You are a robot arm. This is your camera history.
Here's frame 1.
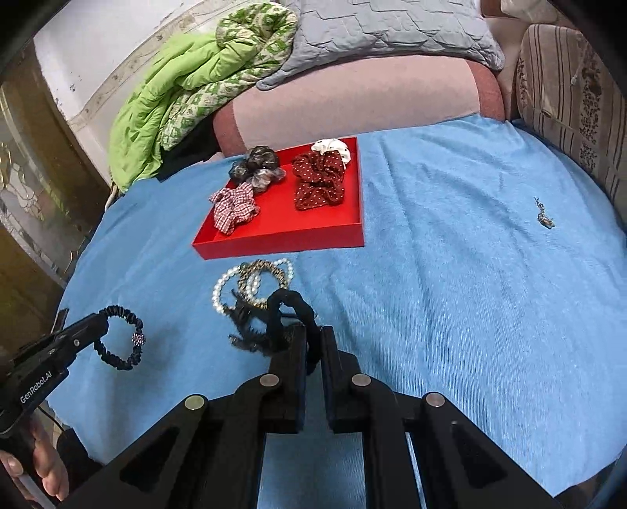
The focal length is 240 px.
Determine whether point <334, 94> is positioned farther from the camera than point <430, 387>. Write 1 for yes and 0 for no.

1

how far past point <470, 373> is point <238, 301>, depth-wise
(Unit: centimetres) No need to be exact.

10 cm

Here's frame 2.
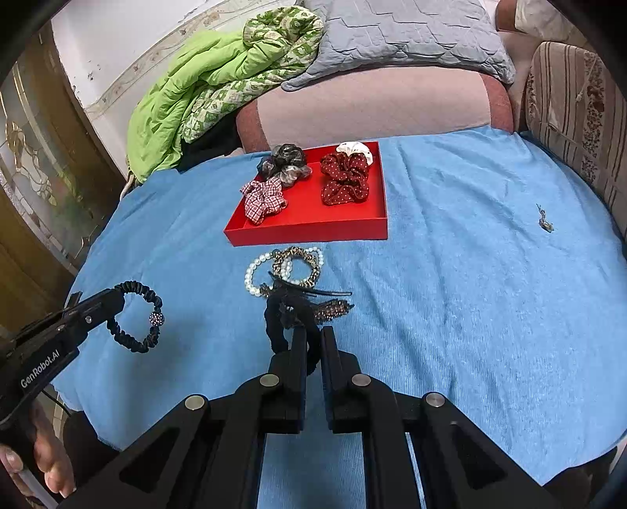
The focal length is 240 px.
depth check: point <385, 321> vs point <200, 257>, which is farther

point <200, 257>

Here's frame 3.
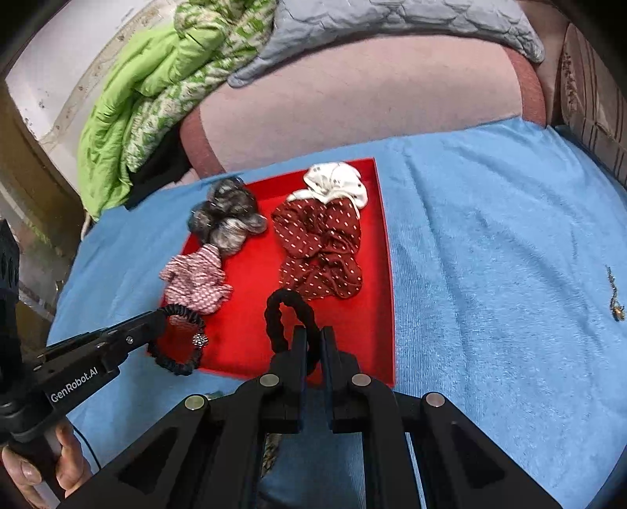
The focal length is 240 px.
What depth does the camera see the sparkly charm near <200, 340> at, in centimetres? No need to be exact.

18 cm

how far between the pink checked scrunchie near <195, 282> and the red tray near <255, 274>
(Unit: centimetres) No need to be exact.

6 cm

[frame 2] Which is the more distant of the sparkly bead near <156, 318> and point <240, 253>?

point <240, 253>

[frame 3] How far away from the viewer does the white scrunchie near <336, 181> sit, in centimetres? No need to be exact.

23 cm

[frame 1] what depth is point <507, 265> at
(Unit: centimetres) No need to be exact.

19 cm

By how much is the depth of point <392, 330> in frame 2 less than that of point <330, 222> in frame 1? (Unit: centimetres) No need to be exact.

9 cm

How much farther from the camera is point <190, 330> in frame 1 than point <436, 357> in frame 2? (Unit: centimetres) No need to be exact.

8 cm

